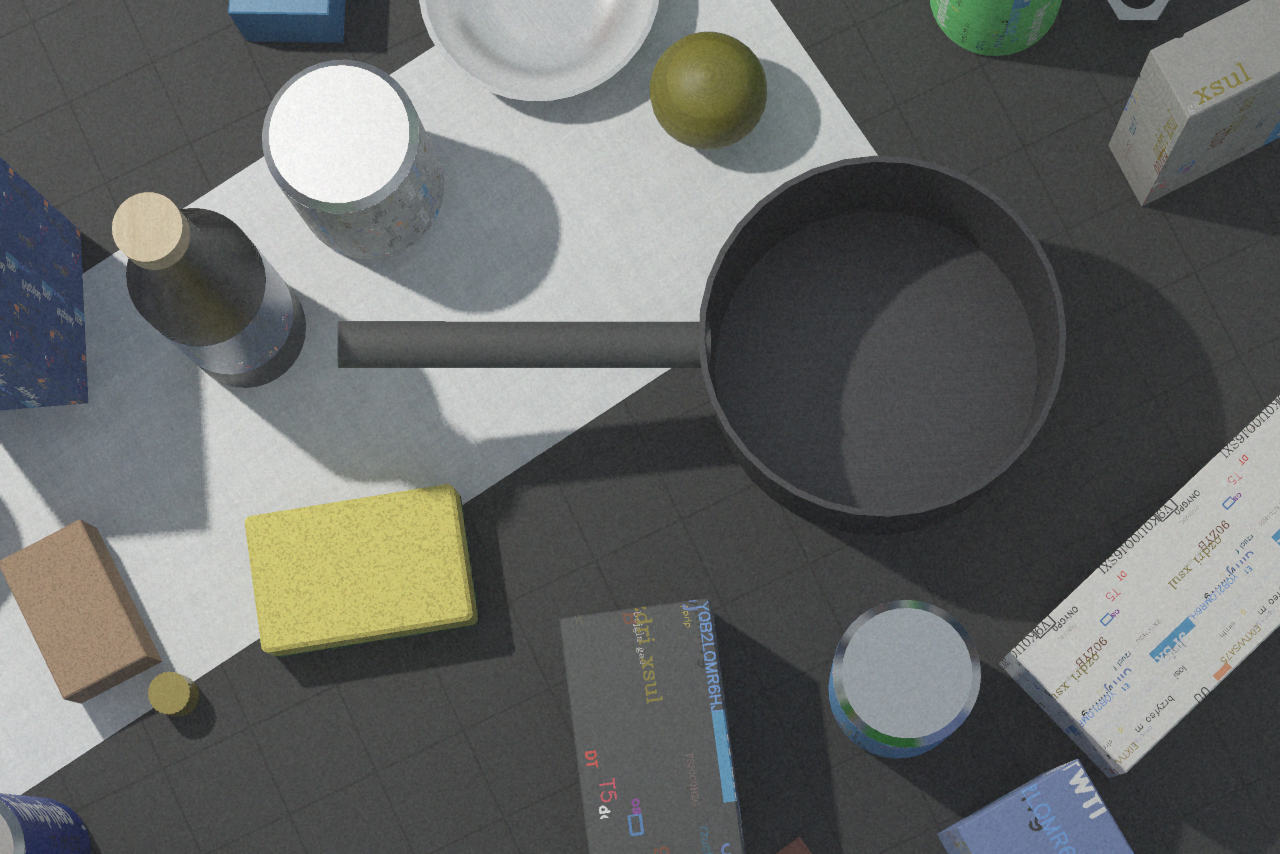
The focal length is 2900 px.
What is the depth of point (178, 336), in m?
1.317
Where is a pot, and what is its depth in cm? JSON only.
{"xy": [832, 343], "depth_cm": 143.6}
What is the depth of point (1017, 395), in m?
1.428
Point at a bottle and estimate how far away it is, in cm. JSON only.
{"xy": [209, 290], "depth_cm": 128.9}
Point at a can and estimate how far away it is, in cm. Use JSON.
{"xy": [903, 678], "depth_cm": 129.2}
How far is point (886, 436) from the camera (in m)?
1.428
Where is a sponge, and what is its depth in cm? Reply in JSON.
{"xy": [361, 571], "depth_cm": 139.9}
